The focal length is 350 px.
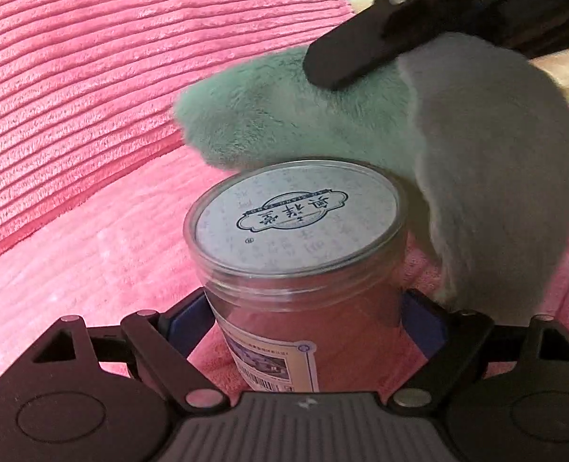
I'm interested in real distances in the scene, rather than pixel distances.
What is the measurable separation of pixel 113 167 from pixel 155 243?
0.569 feet

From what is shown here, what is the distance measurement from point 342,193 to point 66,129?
349 millimetres

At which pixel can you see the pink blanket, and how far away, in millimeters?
(72,273), 260 millimeters

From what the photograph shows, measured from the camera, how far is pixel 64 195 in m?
0.35

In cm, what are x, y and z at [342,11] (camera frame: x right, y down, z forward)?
(10.4, -41.8, 57.3)

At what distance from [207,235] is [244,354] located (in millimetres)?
44

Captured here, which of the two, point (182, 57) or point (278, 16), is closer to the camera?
point (182, 57)

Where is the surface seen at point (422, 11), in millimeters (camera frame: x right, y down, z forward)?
(36, -58, 75)

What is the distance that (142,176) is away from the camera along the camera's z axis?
38.0cm

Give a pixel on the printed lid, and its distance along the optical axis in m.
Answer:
[297, 218], 0.111 m

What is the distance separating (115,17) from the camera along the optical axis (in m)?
0.33

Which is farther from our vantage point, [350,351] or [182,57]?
[182,57]

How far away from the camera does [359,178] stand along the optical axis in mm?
120

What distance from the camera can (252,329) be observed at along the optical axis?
0.358 feet

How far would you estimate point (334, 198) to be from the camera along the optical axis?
4.53 inches

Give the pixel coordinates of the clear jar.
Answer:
(304, 262)

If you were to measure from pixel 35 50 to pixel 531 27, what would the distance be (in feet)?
1.40

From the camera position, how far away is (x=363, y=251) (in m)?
0.10

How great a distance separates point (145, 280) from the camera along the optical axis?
237 mm

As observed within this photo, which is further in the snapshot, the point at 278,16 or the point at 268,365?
the point at 278,16

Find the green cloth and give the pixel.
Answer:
[309,116]
